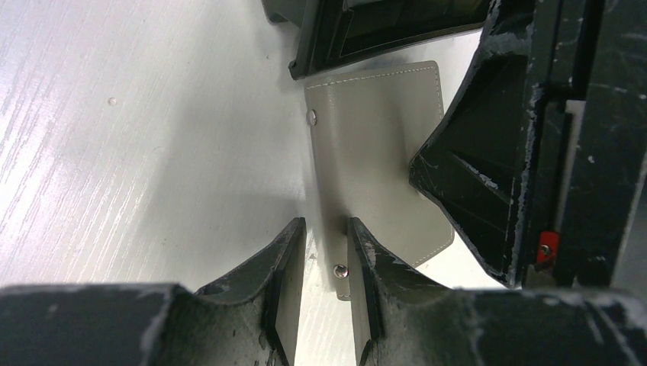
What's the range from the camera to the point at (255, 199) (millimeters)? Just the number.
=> 140
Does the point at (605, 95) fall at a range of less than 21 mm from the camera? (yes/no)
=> No
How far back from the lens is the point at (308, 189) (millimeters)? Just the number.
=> 154
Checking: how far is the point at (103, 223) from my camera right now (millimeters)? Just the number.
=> 111
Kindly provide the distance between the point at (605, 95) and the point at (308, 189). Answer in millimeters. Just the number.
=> 116
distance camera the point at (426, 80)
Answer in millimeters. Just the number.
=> 166
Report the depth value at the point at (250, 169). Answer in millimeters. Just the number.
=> 137
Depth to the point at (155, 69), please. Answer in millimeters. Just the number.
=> 115
